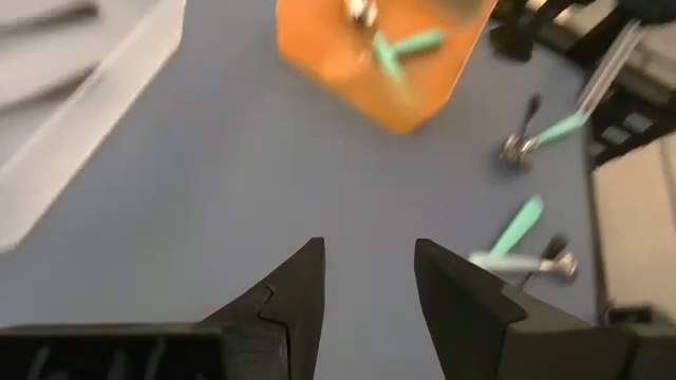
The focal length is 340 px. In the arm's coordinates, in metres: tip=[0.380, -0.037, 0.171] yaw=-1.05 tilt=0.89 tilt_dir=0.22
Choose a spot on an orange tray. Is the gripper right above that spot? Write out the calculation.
Orange tray: at (322, 43)
Where the gripper would land: (276, 320)
Offset right in the image ≈ 0.013 m
Offset up in the image ≈ 0.242 m
Image right, in the arm's axes = (cos(yaw), sin(yaw)) = (cos(-1.05), sin(-1.05)) = (0.498, -0.867)
Image up, in the arm's axes = (-sin(yaw), cos(yaw)) = (0.867, 0.498)
Move = offset right × image right + offset up × image up = 0.013 × (0.498, -0.867) + 0.242 × (0.867, 0.498) = (0.216, 0.109) m
New position = tip + move = (0.380, -0.037) + (0.216, 0.109) = (0.596, 0.072) m
Length of the move = √(0.216² + 0.109²) = 0.242 m
Lined up (within 0.02 m)? 0.242 ≥ 0.02, so no
